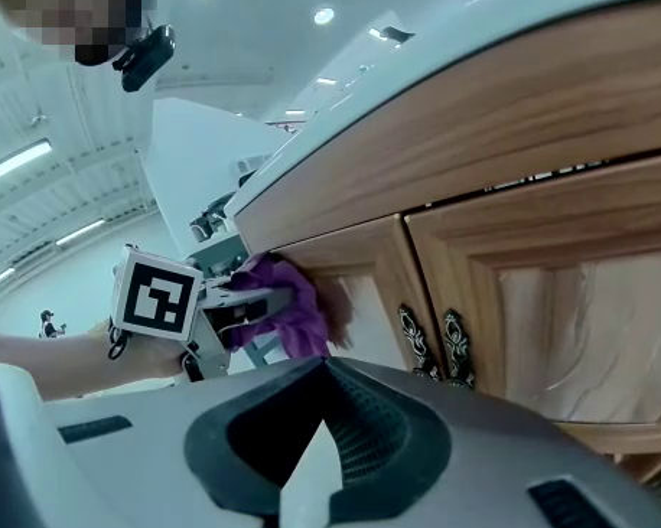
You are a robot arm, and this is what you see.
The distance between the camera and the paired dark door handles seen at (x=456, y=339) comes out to 6.3 in.
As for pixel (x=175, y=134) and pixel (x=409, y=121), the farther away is pixel (x=175, y=134).
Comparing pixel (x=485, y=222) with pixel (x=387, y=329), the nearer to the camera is pixel (x=485, y=222).
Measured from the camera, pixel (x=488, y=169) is 3.9 in away.
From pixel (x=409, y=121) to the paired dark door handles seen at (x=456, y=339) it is 6.5 in.
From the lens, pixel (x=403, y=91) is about 4.2 in away.
